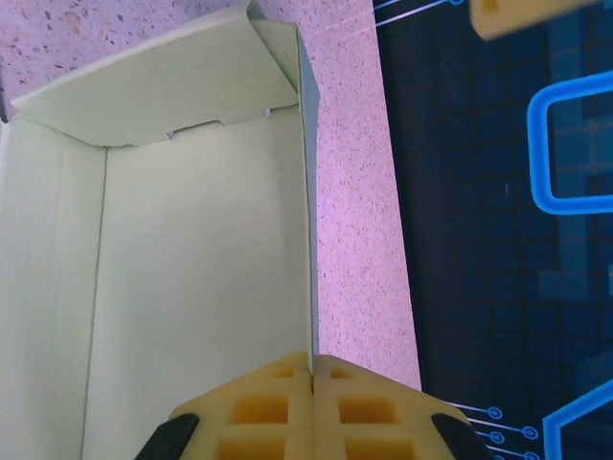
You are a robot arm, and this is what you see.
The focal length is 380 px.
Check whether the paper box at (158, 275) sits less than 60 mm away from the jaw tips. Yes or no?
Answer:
no
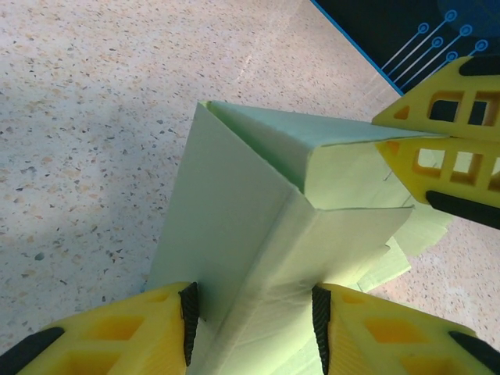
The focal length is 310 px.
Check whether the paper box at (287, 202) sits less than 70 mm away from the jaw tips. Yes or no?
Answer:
yes
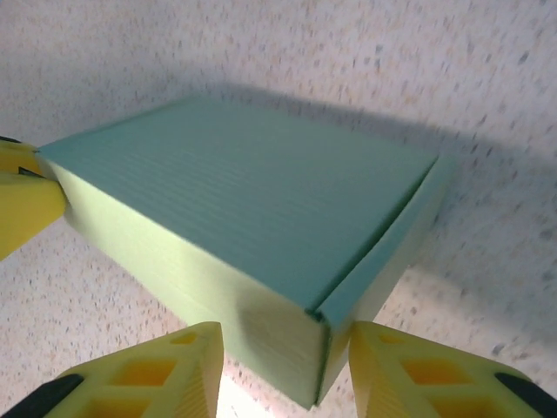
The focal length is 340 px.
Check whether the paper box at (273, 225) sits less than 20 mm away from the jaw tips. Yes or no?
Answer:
no
